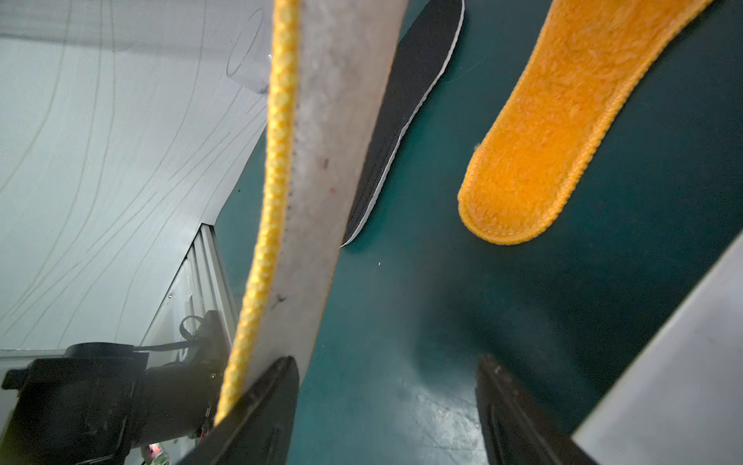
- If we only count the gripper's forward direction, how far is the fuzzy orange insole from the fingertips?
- 4.2 inches
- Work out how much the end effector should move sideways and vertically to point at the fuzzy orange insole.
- right: 4.6 inches, up: 4.3 inches
